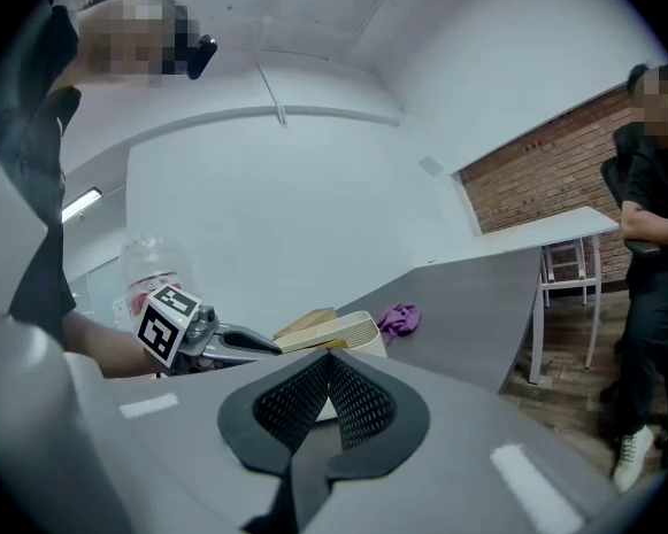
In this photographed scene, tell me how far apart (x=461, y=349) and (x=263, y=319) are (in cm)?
76.3

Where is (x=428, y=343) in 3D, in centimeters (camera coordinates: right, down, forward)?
(20.4, 16.6, 32.9)

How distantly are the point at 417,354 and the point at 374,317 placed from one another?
0.964ft

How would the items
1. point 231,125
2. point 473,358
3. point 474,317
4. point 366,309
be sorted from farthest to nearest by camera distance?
point 231,125
point 366,309
point 474,317
point 473,358

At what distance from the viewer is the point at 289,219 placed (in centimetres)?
87.6

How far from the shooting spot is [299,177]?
93.2cm

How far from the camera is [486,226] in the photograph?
1.336m

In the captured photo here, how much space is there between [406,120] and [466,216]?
1.164 m

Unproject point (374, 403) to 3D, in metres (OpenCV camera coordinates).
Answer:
(0.017, 0.058, 0.061)

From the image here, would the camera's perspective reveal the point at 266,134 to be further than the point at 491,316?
Yes

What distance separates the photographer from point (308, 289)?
86.6cm

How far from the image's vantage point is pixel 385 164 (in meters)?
1.231

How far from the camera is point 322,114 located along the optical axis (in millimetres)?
1074

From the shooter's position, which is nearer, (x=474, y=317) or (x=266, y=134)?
(x=474, y=317)

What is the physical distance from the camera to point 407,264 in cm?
115.3

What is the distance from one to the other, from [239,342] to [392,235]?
110.1cm

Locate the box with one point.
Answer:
[334, 330]

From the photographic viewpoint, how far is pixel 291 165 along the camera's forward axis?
3.028 ft
